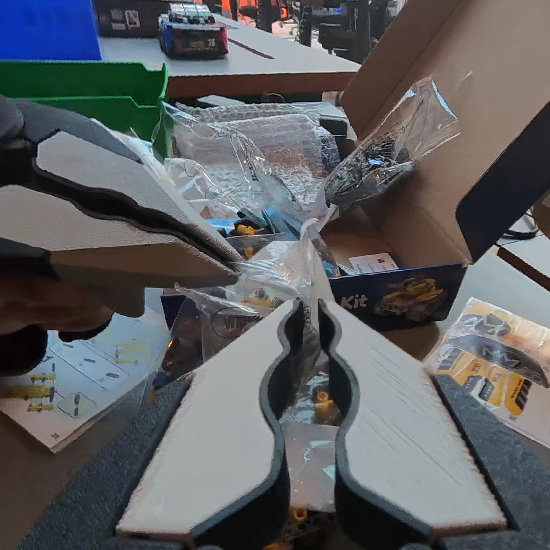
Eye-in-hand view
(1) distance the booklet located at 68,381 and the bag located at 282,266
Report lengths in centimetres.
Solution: 21.3 centimetres.
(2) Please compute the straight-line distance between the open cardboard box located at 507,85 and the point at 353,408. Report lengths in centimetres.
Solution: 38.2 centimetres.
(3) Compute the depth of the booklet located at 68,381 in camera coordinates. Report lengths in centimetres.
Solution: 28.6 centimetres.
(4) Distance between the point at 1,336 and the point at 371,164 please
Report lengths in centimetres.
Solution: 33.6 centimetres.
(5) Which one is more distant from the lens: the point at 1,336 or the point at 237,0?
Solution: The point at 237,0.
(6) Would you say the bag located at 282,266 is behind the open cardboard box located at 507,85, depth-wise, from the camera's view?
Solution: No.
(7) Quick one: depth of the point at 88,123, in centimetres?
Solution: 19.9 centimetres.
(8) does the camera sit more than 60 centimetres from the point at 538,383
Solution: No.
